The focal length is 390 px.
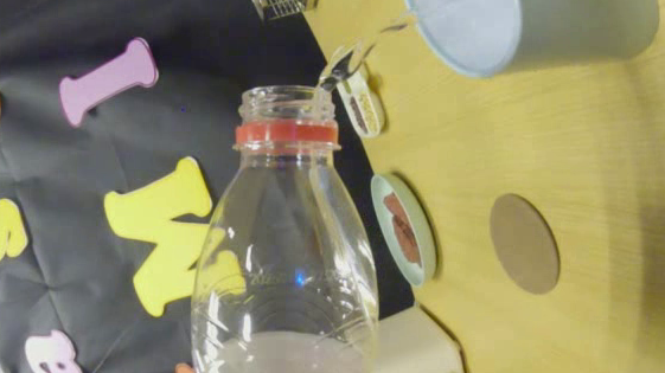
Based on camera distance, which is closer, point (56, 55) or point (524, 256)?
point (524, 256)

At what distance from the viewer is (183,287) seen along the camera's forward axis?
0.819 meters

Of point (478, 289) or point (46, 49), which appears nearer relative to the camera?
point (478, 289)

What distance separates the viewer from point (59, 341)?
2.784 feet

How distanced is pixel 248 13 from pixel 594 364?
3.112 feet

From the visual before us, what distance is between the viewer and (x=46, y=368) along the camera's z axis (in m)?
0.850

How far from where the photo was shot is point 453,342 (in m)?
0.524

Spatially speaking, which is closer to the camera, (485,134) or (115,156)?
(485,134)

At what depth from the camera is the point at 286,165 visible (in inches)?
4.12

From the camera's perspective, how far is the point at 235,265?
9.8cm

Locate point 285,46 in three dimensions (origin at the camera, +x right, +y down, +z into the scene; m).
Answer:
(-0.095, -0.362, 0.817)

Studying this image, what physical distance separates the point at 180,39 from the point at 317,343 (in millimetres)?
930

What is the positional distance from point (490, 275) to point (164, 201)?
0.706 meters

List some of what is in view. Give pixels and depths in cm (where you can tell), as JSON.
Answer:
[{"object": "clear plastic bottle", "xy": [285, 288]}, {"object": "round brown coaster", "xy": [525, 243], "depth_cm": 31.1}, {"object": "white box", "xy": [419, 353], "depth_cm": 51.7}]

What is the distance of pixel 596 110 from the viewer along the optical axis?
184 millimetres

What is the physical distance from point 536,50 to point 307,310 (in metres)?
0.124

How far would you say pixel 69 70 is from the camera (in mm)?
832

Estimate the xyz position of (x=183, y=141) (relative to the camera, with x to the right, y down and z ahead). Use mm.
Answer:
(-331, -123, 826)
